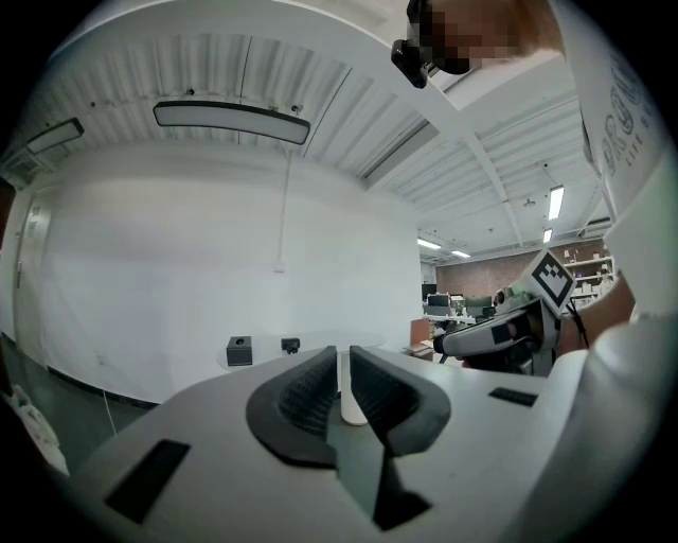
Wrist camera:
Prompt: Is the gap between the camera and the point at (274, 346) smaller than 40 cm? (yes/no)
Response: No

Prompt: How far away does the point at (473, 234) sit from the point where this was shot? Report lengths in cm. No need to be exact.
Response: 346 cm

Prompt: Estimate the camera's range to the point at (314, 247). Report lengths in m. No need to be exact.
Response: 1.48 m

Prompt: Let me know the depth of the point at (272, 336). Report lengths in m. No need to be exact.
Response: 1.16 m

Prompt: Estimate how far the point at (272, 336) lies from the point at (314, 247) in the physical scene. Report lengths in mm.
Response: 853 mm

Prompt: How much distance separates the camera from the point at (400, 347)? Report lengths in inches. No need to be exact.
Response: 73 in

